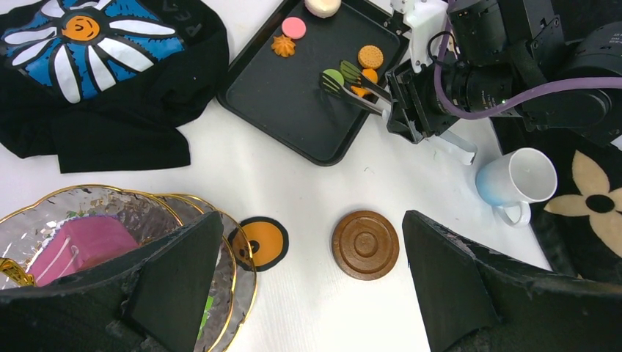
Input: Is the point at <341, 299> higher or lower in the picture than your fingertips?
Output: Lower.
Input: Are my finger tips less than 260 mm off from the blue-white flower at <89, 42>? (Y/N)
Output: N.
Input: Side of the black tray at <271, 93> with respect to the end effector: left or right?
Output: Left.
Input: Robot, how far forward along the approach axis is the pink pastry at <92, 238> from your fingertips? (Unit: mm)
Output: 20 mm.
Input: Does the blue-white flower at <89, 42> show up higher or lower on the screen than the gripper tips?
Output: Higher.
